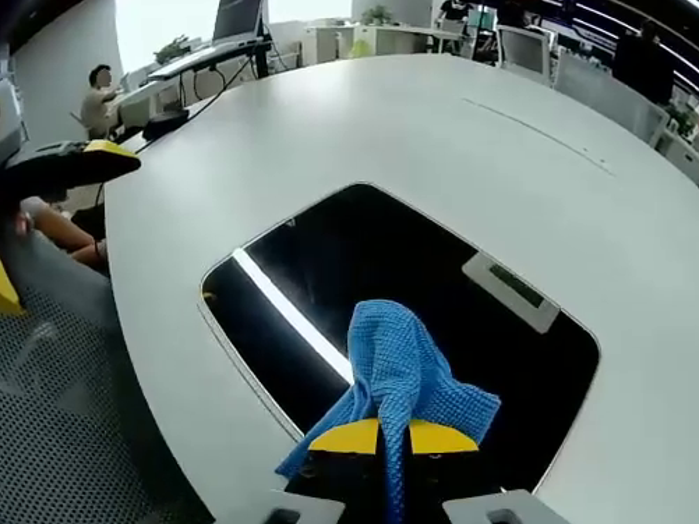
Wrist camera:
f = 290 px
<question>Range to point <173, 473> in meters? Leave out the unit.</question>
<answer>0.106</answer>
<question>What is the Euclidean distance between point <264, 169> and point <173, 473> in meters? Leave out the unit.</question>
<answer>0.269</answer>
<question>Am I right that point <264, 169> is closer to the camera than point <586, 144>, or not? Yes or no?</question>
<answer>Yes</answer>
